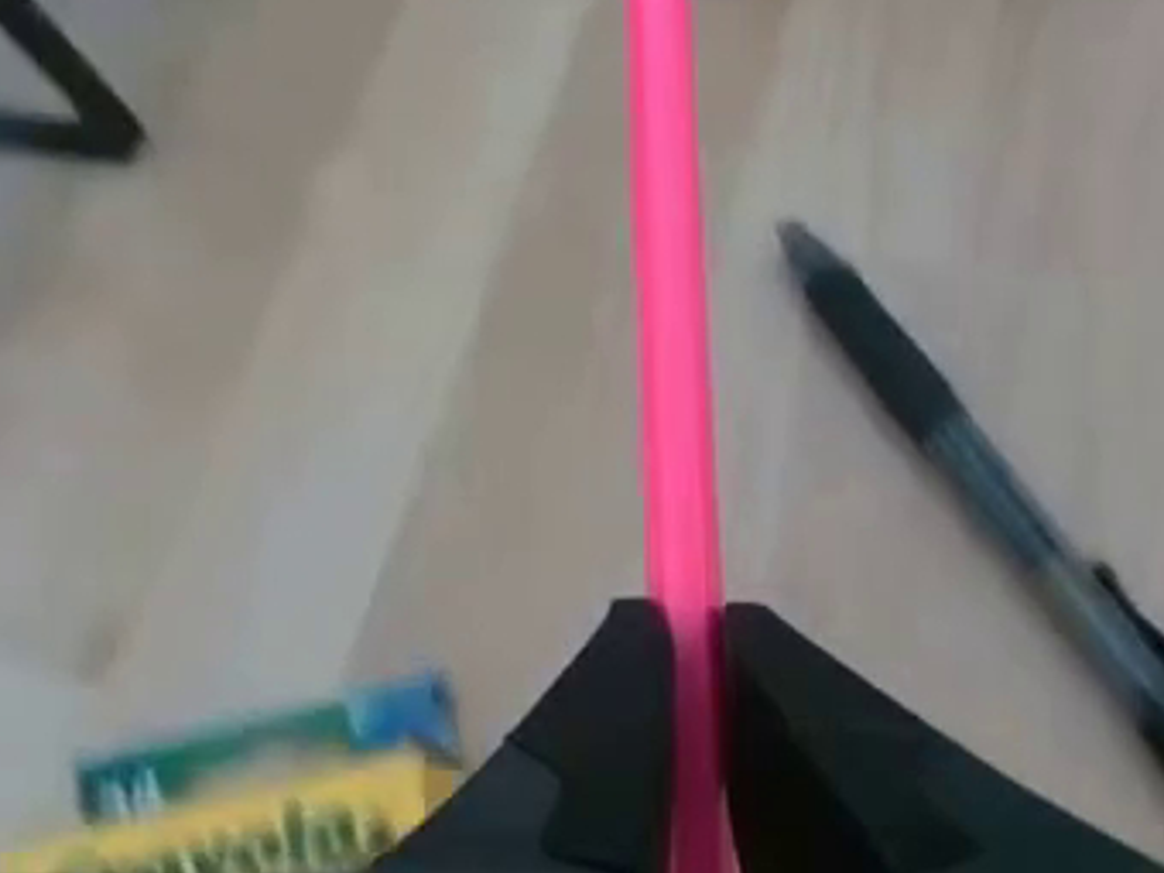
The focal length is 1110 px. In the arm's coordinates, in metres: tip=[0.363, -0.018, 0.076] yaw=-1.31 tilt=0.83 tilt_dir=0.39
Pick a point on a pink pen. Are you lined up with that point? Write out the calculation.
Pink pen: at (665, 354)
Where the gripper would land if lowered straight down: (729, 801)
Error right in the picture ≈ -0.002 m
Error up in the picture ≈ 0.028 m
Picture right, in the arm's axes = (cos(yaw), sin(yaw)) = (cos(-1.31), sin(-1.31)) = (0.258, -0.966)
Picture up, in the arm's axes = (-sin(yaw), cos(yaw)) = (0.966, 0.258)
Move = error right × picture right + error up × picture up = -0.002 × (0.258, -0.966) + 0.028 × (0.966, 0.258) = (0.027, 0.009) m
New position = tip + move = (0.363, -0.018) + (0.027, 0.009) = (0.390, -0.009) m
Distance to move = √(0.027² + 0.009²) = 0.028 m
Lined up (within 0.02 m)? 0.028 ≥ 0.02, so no
